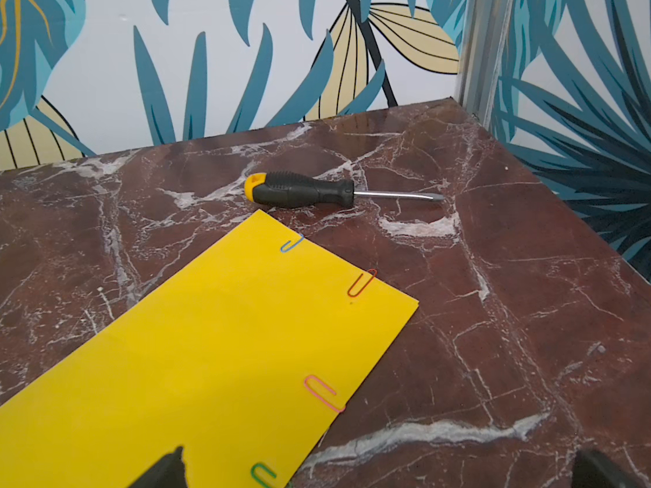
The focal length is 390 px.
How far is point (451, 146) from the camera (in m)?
0.398
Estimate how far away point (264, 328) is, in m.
0.246
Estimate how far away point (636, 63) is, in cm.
29.5
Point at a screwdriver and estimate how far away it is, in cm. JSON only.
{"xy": [307, 189], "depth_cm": 31.4}
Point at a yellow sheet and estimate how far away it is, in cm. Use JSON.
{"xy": [169, 388], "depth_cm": 21.8}
